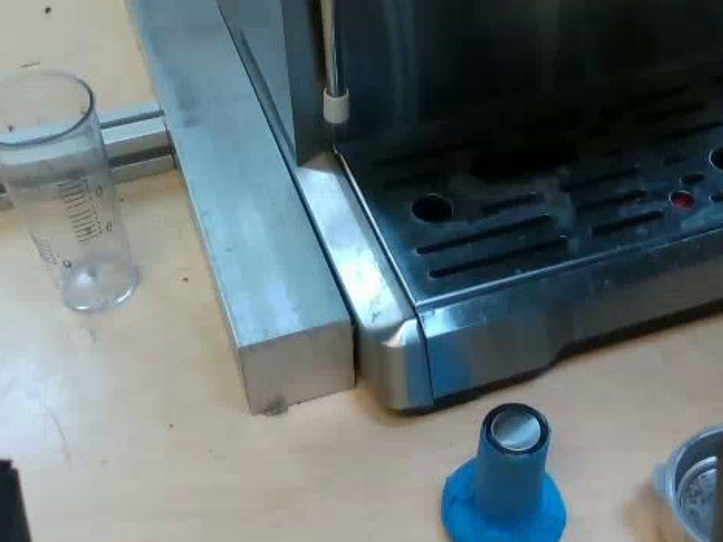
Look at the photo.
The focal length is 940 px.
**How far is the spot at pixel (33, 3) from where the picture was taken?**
67.8 cm

